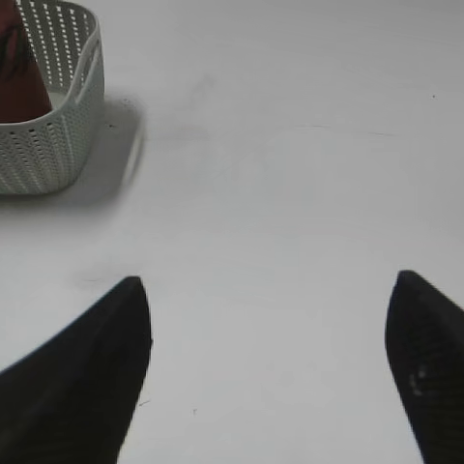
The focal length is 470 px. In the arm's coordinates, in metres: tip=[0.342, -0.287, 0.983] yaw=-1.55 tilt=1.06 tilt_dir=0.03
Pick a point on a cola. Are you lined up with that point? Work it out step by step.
Cola: pixel (4, 58)
Where the gripper would land if lowered vertically: (273, 453)
Gap right in the picture ≈ -0.173 m
Gap up in the picture ≈ 0.224 m
Picture right, in the arm's axes = (cos(yaw), sin(yaw)) = (cos(-1.55), sin(-1.55)) = (0.021, -1.000)
Picture up, in the arm's axes = (-sin(yaw), cos(yaw)) = (1.000, 0.021)
Move = gap right × picture right + gap up × picture up = -0.173 × (0.021, -1.000) + 0.224 × (1.000, 0.021) = (0.220, 0.178) m
New position = tip + move = (0.342, -0.287) + (0.220, 0.178) = (0.562, -0.109) m
Distance to move = √(0.220² + 0.178²) = 0.283 m
Lined up (within 0.02 m)? 0.283 ≥ 0.02, so no
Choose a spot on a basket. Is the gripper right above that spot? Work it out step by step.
Basket: pixel (33, 145)
Where the gripper would land if lowered vertically: (273, 453)
Gap right in the picture ≈ -0.157 m
Gap up in the picture ≈ 0.180 m
Picture right, in the arm's axes = (cos(yaw), sin(yaw)) = (cos(-1.55), sin(-1.55)) = (0.021, -1.000)
Picture up, in the arm's axes = (-sin(yaw), cos(yaw)) = (1.000, 0.021)
Move = gap right × picture right + gap up × picture up = -0.157 × (0.021, -1.000) + 0.180 × (1.000, 0.021) = (0.177, 0.161) m
New position = tip + move = (0.342, -0.287) + (0.177, 0.161) = (0.519, -0.126) m
Distance to move = √(0.177² + 0.161²) = 0.239 m
Lined up (within 0.02 m)? 0.239 ≥ 0.02, so no
